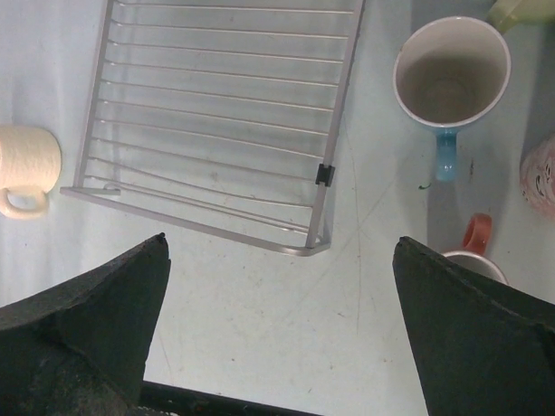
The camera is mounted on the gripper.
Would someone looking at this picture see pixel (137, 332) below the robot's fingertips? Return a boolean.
True.
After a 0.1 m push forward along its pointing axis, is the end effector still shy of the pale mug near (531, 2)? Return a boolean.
True
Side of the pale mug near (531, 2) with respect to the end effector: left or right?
Right.
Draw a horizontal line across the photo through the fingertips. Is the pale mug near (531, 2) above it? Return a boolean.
True.
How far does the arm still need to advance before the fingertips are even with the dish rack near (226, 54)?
13.7 in.
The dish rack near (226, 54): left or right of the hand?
Left.
